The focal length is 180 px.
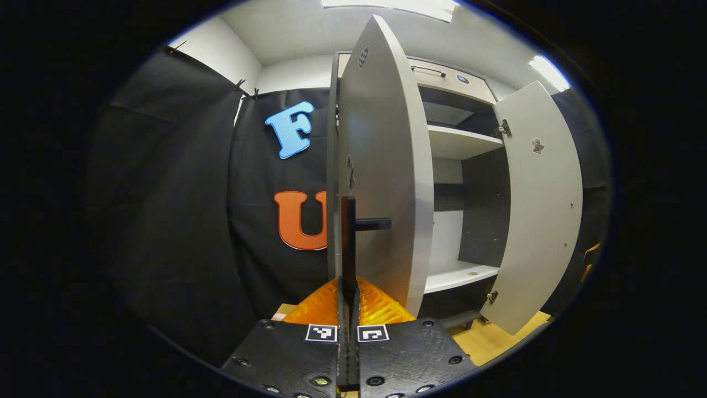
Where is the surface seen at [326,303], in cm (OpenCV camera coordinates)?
(-1.6, 7.4, 9.5)

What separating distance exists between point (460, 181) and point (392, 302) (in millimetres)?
287

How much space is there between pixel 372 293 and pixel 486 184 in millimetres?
268

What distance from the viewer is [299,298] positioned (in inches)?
15.57

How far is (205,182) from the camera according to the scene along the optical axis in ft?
0.964

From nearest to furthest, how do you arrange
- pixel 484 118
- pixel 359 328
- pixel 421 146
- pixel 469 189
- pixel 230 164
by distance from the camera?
1. pixel 359 328
2. pixel 421 146
3. pixel 484 118
4. pixel 469 189
5. pixel 230 164

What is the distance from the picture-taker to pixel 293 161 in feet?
1.325

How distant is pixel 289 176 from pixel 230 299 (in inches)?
15.96

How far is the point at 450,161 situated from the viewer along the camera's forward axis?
284mm

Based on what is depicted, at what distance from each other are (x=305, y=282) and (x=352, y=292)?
0.351m

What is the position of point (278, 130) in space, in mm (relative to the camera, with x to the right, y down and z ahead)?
(-190, -210, 399)

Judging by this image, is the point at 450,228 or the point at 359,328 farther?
the point at 450,228

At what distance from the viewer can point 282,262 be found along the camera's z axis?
391mm

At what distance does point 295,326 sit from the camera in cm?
6.1

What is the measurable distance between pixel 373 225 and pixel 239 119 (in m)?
0.506

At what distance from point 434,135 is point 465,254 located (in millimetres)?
252

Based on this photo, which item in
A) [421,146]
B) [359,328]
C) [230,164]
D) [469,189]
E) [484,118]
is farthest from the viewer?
[230,164]

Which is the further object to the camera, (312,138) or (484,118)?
(312,138)

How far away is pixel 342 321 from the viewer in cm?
7.4

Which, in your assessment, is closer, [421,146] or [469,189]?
[421,146]

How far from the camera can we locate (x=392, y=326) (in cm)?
6.2

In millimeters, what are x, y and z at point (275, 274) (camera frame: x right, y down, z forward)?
(-193, 211, 388)

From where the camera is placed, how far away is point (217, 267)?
30.4 cm
